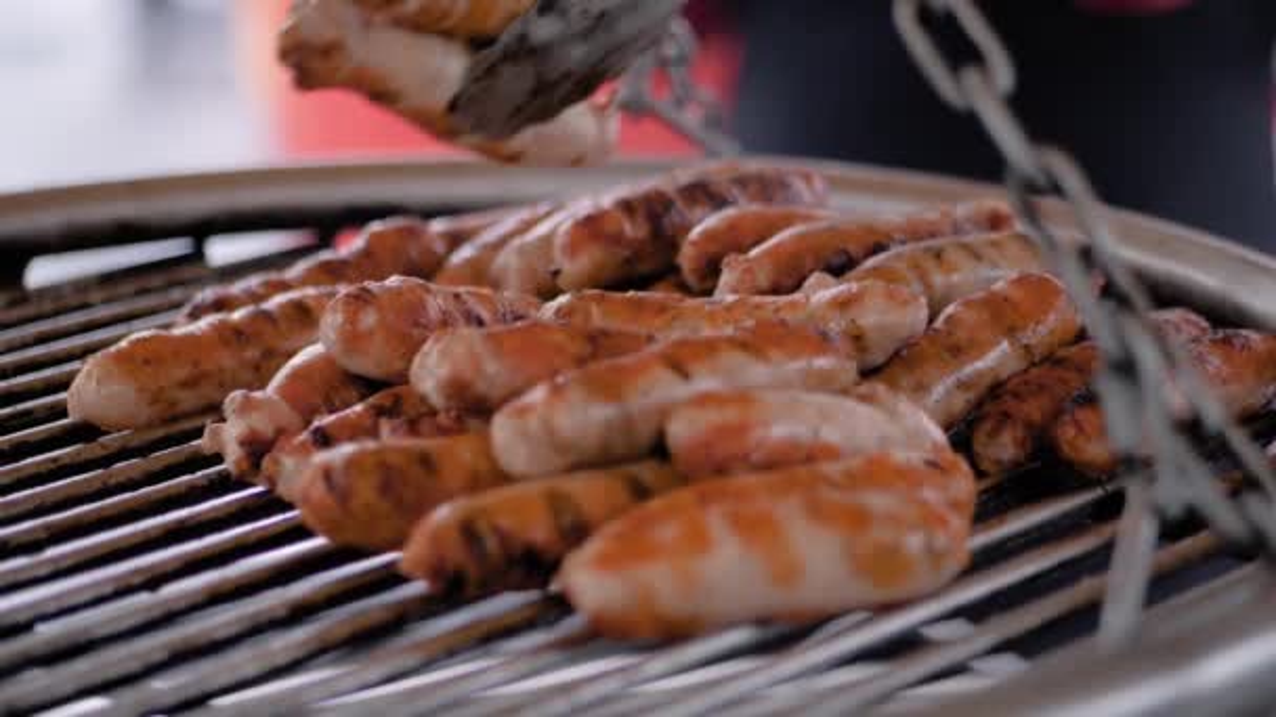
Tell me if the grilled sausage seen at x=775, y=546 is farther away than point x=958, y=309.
No.

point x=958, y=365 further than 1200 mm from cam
No.

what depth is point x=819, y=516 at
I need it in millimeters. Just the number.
576

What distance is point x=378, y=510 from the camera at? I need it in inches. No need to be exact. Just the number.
24

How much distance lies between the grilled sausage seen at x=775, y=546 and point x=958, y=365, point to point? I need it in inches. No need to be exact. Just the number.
6

